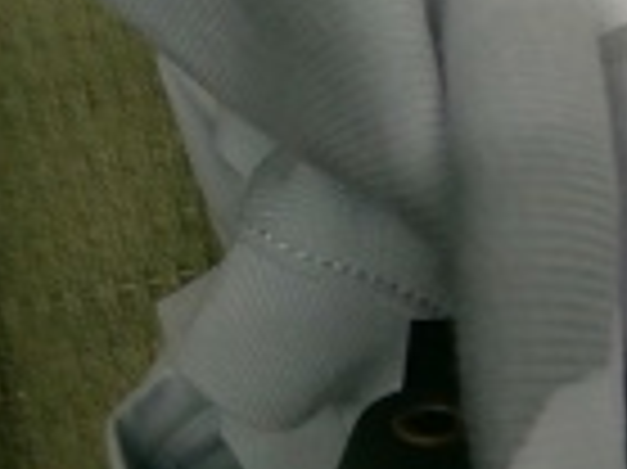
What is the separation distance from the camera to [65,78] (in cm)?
39.3

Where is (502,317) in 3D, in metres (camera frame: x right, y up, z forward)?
(0.013, -0.006, 0.066)

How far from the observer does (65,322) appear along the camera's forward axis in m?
0.397

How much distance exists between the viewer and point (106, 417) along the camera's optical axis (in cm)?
39.7

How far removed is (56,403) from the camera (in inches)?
15.69

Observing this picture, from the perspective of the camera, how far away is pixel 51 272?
0.396 m

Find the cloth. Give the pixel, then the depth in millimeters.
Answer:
[570,124], 67 millimeters

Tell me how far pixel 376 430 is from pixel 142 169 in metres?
0.319

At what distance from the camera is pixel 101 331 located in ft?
1.297

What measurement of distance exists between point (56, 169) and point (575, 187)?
0.348 m

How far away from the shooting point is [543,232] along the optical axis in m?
0.066

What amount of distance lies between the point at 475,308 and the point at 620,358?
1.1cm

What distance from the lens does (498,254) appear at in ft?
0.219

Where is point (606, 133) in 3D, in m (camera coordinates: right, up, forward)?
(0.021, 0.007, 0.069)
